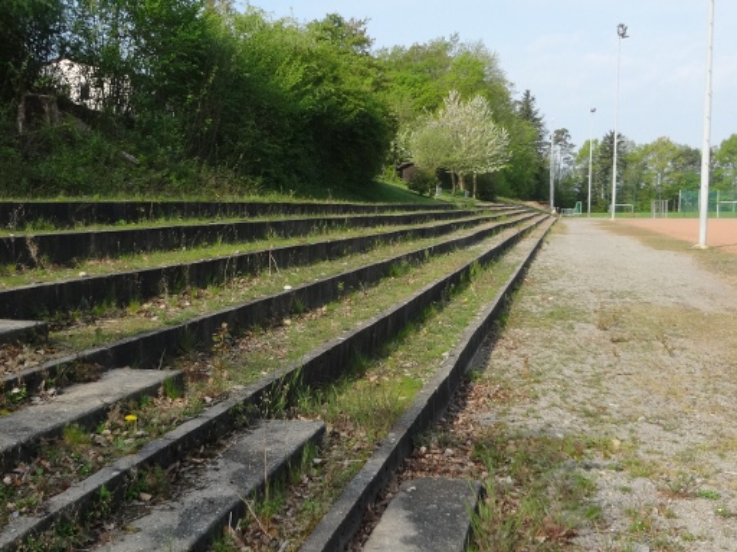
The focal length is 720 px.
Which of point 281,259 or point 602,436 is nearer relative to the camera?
point 602,436

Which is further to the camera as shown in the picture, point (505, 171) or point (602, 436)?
point (505, 171)

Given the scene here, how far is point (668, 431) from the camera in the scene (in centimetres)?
509

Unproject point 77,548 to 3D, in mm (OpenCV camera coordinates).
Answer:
(-1086, 1015, 2623)

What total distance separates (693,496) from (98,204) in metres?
6.87

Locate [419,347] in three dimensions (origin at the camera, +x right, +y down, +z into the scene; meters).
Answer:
(0.49, 0.69, 7.03)

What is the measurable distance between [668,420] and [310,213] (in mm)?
9625

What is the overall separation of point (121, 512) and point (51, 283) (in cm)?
284

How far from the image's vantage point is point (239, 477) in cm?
337

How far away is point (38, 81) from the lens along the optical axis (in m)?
12.7

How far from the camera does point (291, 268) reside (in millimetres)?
9350

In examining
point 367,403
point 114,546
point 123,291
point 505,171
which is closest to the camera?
point 114,546

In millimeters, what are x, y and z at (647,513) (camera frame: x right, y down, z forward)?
(1426, 1224, 3735)

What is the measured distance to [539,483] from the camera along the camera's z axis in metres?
4.11

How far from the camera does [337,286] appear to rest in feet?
27.6

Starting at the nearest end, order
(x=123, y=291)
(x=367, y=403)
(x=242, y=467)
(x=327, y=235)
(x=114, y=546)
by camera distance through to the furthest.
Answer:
(x=114, y=546) → (x=242, y=467) → (x=367, y=403) → (x=123, y=291) → (x=327, y=235)

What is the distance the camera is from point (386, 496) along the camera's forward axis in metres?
3.80

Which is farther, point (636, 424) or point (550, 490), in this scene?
point (636, 424)

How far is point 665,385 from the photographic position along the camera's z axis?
634 cm

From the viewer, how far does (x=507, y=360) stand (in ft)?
24.0

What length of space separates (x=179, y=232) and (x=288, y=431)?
5.09m

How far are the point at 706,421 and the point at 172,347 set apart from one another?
389cm

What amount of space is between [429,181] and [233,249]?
40.9 m
